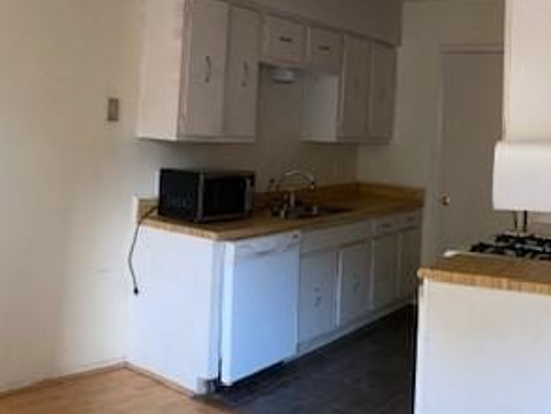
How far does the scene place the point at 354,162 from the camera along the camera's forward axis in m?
6.07

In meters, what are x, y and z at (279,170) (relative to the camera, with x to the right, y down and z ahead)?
(0.04, -0.25, 5.24)

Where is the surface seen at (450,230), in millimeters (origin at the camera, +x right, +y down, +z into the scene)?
(1367, 181, 5765)

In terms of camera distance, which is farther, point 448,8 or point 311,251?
point 448,8

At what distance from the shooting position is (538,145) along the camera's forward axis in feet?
8.04

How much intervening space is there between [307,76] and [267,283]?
1899mm

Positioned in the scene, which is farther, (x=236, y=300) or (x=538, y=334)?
(x=236, y=300)

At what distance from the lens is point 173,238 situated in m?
4.04

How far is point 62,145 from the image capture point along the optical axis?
3.99 m

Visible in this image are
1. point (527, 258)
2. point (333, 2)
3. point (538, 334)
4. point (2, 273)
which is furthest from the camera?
point (333, 2)

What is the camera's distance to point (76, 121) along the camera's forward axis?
4.04 m

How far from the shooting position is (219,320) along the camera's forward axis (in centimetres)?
384

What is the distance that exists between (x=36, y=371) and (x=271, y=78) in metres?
2.33

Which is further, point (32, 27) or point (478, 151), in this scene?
point (478, 151)

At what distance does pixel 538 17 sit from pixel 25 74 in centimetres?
242

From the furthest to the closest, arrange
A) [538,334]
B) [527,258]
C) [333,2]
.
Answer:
[333,2] > [527,258] > [538,334]

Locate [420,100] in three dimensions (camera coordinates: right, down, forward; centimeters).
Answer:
(113, -83, 585)

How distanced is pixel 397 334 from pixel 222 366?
1642mm

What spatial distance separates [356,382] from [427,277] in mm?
1365

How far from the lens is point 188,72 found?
4.05m

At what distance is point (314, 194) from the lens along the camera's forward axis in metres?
5.55

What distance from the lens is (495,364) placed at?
2.67 meters

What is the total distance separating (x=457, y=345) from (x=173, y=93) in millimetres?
2078
